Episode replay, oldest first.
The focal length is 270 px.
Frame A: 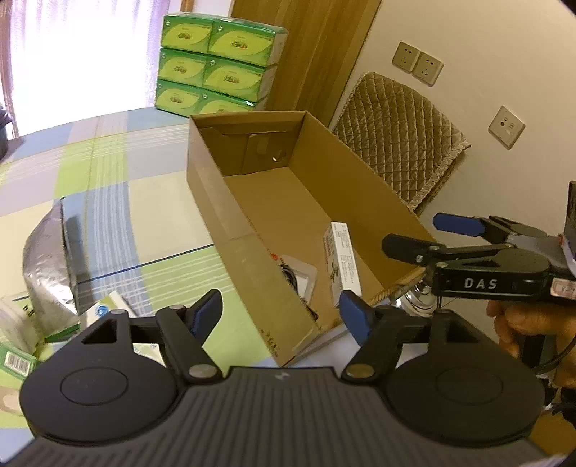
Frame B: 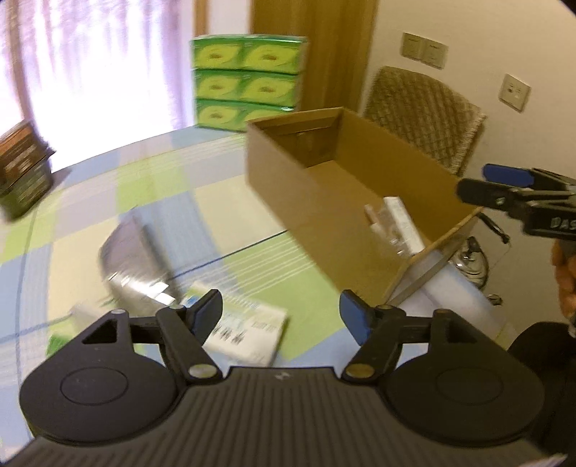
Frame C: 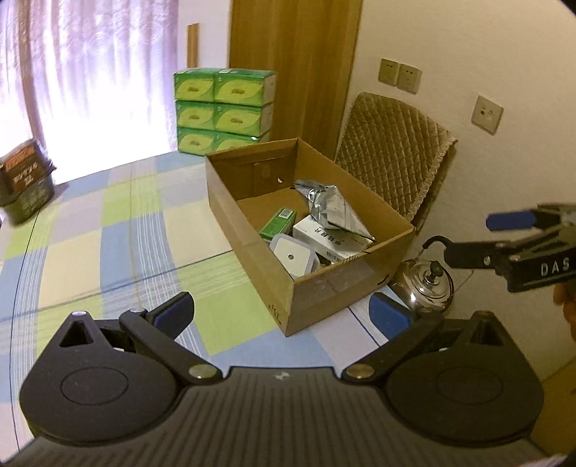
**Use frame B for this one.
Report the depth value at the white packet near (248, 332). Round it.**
27 cm

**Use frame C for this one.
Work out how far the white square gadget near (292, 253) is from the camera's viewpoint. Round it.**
37 cm

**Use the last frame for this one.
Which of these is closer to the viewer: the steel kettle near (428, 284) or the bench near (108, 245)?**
the bench

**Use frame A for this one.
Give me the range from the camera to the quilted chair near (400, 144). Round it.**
72 cm

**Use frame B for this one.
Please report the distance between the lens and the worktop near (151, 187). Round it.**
48 cm

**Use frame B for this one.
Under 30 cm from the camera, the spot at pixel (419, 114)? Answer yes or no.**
no

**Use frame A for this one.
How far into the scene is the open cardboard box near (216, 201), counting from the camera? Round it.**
31 cm

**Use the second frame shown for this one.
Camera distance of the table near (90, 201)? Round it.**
44 cm

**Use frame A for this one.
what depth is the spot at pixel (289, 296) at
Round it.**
21 cm

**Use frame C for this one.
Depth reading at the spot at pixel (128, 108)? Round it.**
125 cm

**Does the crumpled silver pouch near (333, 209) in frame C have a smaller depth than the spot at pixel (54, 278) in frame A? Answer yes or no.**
no

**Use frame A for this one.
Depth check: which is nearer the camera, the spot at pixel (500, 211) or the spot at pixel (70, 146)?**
the spot at pixel (70, 146)

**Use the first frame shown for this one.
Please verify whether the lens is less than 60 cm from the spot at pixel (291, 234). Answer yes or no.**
yes

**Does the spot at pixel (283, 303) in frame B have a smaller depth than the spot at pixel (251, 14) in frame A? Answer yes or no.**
yes

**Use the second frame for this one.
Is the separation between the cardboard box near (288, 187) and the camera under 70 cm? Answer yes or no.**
yes

